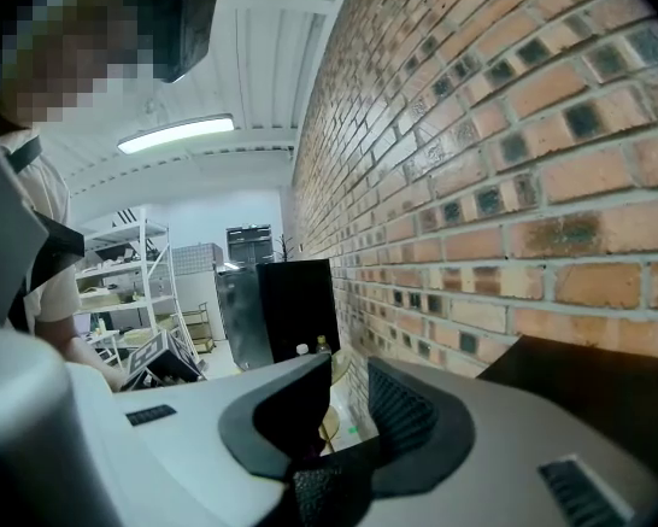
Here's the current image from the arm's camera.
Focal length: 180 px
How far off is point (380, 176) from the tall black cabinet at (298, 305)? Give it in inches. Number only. 20.9
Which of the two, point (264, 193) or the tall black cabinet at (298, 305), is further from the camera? point (264, 193)
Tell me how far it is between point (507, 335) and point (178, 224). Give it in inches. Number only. 170.8
